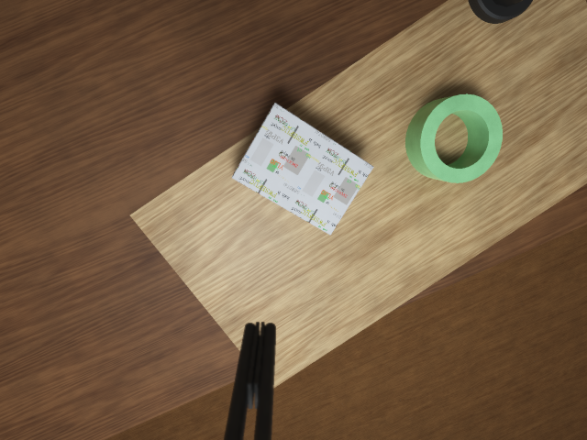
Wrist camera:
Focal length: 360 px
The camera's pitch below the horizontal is 76 degrees.
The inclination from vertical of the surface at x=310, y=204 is 90 degrees.
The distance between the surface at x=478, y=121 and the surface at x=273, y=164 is 286mm.
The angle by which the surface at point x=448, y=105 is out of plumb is 89 degrees.
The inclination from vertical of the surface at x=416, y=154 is 0 degrees.
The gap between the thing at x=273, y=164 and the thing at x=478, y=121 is 71mm.
